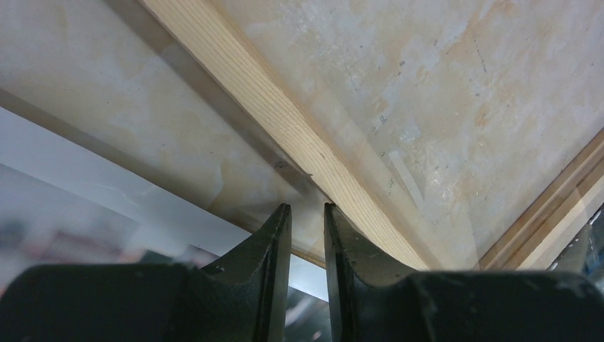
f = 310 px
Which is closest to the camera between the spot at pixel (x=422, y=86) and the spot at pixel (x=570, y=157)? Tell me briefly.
The spot at pixel (x=422, y=86), it seems.
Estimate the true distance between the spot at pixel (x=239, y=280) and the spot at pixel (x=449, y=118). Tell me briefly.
Roughly 16.1 cm.
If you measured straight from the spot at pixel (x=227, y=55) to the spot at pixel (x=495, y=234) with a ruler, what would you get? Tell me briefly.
Around 23.4 cm, point to point.
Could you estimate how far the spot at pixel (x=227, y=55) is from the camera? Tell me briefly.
11.4 cm or so.
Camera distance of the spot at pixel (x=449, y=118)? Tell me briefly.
It's roughly 17.8 cm from the lens.
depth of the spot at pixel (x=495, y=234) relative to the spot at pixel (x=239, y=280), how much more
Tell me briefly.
It's 17.7 cm farther away.
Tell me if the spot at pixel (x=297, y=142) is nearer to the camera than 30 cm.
yes
